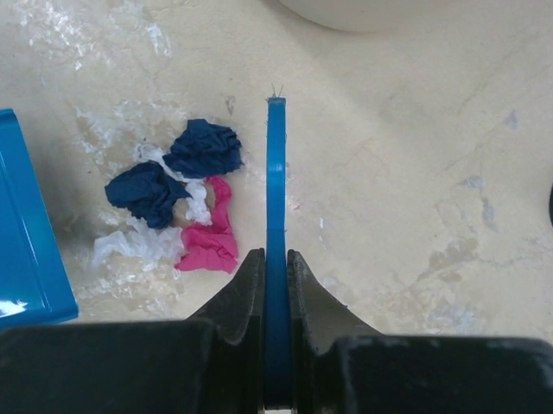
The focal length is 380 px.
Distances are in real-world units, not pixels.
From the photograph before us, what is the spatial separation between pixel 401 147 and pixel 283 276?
0.258 metres

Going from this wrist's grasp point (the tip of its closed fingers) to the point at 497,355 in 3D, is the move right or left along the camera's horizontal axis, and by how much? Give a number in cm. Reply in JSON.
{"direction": "right", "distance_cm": 2.0}

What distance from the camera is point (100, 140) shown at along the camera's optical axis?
0.895 feet

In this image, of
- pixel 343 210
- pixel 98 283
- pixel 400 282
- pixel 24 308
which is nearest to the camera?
pixel 24 308

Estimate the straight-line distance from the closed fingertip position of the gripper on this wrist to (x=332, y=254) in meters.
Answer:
0.195

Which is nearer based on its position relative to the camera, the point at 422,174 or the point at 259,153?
the point at 259,153

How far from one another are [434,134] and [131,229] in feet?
0.897

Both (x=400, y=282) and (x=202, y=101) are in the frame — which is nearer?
(x=202, y=101)

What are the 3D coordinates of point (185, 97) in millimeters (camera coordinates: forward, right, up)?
(282, -68, 82)

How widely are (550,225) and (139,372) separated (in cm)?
47.6

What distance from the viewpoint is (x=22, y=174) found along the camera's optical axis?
8.34 inches

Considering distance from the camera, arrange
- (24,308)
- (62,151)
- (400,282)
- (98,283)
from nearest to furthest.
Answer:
1. (24,308)
2. (62,151)
3. (98,283)
4. (400,282)

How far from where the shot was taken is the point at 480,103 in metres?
0.347

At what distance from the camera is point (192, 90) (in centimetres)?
28.2

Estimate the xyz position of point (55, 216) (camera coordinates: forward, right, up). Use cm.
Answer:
(27.4, -16.2, -0.7)

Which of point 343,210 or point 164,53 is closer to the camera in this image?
point 164,53

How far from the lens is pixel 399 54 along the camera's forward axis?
0.318 m

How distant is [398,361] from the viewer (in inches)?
1.26

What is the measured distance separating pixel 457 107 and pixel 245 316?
332 millimetres

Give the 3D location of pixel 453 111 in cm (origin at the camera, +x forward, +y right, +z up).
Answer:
(34.1, 16.2, 8.7)

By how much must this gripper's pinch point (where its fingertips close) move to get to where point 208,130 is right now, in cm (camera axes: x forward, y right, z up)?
(12.3, -4.9, 8.3)

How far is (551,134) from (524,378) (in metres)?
0.438

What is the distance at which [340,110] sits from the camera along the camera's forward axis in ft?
1.030

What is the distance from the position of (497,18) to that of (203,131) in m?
0.285

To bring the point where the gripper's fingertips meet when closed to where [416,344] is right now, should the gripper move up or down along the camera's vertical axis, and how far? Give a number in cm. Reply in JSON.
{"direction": "up", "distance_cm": 1.6}

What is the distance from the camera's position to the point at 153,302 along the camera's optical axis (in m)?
0.304

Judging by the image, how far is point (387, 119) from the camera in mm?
326
